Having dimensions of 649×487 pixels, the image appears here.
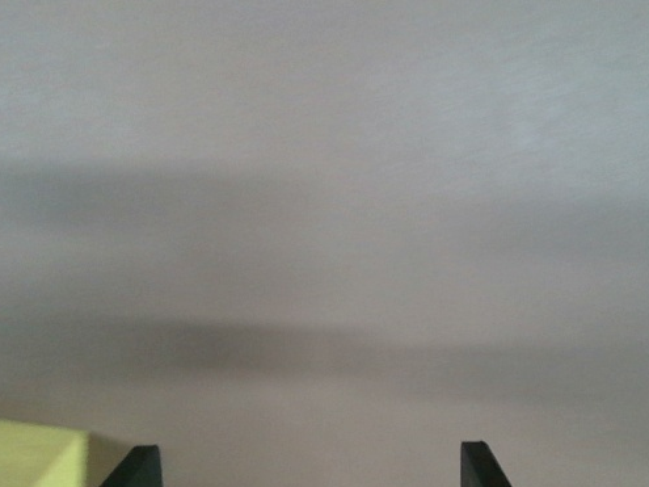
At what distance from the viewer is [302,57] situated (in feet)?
0.840

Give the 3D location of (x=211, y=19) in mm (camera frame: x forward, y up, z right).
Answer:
(253, 109, -55)

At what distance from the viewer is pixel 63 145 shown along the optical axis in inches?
10.41

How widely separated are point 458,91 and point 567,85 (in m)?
0.057

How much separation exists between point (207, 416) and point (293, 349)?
2.54 inches

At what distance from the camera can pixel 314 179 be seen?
0.268 m

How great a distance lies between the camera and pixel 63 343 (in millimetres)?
282

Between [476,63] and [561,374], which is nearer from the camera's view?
[476,63]

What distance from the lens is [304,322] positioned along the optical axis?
0.280m

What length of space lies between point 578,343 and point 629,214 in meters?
0.077

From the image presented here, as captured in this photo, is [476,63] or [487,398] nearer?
[476,63]

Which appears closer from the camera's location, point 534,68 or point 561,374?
point 534,68

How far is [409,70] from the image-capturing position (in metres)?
0.257

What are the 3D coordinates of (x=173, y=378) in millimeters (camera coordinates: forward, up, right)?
(286, -76, -85)

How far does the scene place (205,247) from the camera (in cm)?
27.4

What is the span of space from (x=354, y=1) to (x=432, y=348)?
18.6 cm

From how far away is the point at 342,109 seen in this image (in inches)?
10.27

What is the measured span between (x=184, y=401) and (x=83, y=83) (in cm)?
17.6

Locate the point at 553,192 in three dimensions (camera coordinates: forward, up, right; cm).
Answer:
(26.8, 2.7, 12.3)

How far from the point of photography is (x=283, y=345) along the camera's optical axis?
28.3 centimetres

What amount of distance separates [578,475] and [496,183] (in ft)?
0.621
